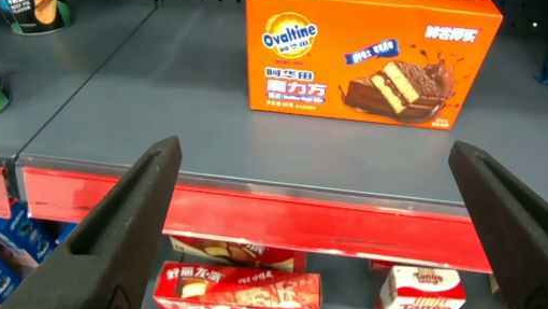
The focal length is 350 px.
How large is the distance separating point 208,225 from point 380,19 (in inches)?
7.75

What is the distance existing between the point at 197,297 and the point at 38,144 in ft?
1.05

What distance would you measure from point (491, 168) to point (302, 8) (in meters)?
0.20

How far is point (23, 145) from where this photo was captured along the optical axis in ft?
0.95

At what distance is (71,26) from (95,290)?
1.528ft

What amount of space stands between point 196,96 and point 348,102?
14.3 cm

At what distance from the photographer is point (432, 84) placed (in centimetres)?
27.6

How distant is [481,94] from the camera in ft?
1.13

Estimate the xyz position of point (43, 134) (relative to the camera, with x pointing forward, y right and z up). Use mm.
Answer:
(299, -188, 17)

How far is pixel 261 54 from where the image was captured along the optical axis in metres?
0.29

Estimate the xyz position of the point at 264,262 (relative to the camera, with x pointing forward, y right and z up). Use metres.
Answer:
(0.591, -0.015, -0.180)

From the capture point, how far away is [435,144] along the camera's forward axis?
289 mm

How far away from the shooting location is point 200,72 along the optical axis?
1.213 feet

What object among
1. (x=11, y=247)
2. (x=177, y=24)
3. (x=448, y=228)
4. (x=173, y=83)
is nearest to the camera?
(x=448, y=228)

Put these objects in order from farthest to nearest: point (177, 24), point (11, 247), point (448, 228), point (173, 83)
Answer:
point (11, 247), point (177, 24), point (173, 83), point (448, 228)

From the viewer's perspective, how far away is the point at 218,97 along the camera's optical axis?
33.8 centimetres

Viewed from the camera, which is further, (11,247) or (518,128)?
(11,247)

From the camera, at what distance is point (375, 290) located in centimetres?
62.7

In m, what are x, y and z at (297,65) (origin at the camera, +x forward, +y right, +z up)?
(0.287, 0.019, 0.072)

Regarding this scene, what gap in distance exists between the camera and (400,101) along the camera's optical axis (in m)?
0.29

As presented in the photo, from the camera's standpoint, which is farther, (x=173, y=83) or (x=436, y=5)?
(x=173, y=83)

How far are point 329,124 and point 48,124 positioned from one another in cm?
23.9
